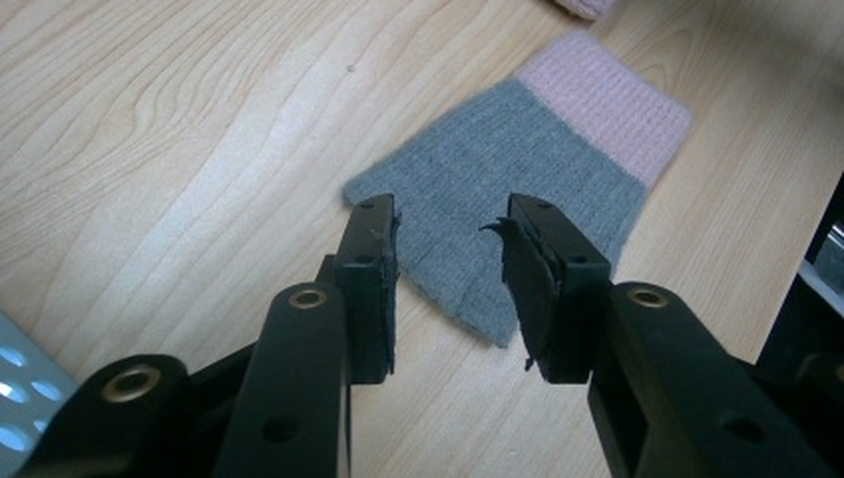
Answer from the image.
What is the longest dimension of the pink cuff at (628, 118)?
About 85 millimeters
